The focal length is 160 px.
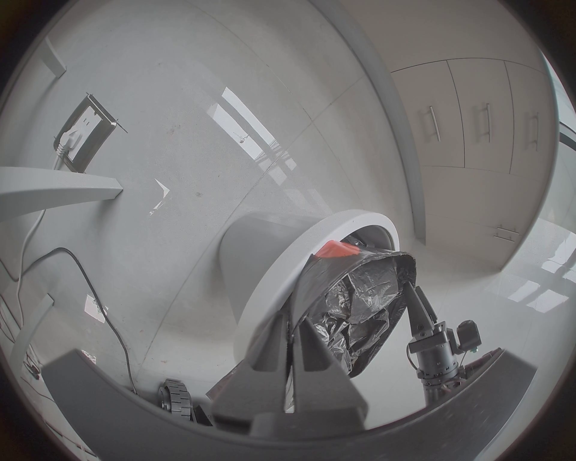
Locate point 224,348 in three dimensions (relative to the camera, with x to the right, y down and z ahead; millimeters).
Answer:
(-174, 325, 348)

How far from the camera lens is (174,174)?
8.91 inches

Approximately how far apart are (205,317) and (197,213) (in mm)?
238

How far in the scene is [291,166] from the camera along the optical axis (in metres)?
0.350

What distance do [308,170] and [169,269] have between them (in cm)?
38.1

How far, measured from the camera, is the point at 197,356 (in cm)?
30.7

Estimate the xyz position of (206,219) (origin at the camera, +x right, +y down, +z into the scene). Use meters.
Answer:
(-0.155, -0.021, 0.275)

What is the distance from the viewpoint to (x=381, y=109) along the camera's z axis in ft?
1.681

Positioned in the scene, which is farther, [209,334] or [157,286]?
[209,334]

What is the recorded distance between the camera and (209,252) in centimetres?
29.0

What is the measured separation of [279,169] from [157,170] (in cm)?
24.3

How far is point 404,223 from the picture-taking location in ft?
2.845

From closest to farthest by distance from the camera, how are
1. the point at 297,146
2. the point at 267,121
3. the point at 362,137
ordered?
the point at 267,121 < the point at 297,146 < the point at 362,137

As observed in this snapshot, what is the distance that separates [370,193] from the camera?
21.83 inches

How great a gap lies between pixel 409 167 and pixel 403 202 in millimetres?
213

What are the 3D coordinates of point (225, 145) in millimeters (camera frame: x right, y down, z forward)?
(-120, -162, 262)

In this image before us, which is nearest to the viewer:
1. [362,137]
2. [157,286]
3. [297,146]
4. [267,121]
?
[157,286]

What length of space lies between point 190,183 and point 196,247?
121mm

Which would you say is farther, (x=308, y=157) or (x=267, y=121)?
(x=308, y=157)

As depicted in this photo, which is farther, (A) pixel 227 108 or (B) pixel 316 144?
(B) pixel 316 144

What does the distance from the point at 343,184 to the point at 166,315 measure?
1.907ft

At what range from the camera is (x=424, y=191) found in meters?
0.673

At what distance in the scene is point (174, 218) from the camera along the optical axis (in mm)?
242
